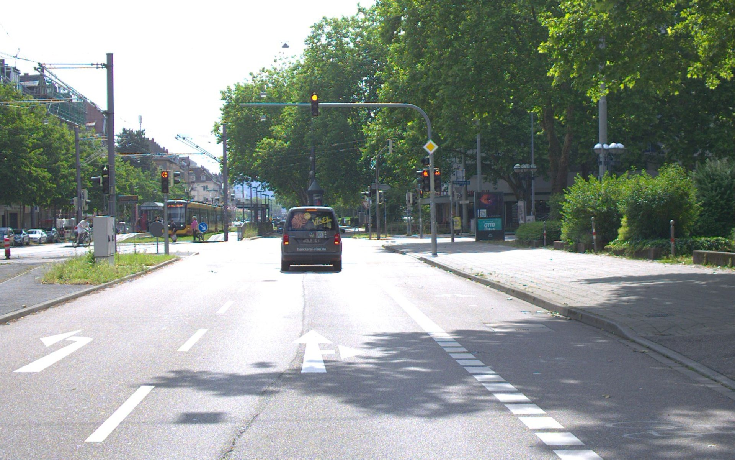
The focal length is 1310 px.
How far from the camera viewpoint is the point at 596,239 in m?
42.3

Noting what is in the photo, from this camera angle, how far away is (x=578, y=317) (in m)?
20.1

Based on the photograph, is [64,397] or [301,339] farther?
[301,339]

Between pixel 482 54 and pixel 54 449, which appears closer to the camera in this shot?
pixel 54 449

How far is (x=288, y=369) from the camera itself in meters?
13.1

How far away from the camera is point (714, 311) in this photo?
18.8 meters

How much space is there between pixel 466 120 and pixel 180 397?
5149 cm

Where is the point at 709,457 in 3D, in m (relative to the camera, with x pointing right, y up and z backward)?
(2.15, -1.43, -8.18)

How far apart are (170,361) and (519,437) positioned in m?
5.64

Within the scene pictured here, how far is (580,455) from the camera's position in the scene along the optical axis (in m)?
8.27

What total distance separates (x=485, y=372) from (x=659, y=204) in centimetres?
2355

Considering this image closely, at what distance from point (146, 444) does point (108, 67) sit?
137 ft

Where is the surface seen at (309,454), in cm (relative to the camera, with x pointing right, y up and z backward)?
(-35, -141, -817)

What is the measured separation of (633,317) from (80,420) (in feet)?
34.7

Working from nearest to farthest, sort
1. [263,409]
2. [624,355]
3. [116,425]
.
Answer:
[116,425] < [263,409] < [624,355]

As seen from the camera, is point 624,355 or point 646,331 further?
point 646,331

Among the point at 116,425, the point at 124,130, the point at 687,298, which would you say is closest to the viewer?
the point at 116,425

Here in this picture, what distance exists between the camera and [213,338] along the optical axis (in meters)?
16.4

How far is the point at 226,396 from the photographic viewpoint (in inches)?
435

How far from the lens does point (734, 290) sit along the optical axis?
22237 millimetres

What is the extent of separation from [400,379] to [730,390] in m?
2.96

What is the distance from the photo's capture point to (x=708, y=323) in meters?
17.2

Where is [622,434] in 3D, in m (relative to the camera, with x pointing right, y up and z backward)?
(1.78, -1.43, -9.04)
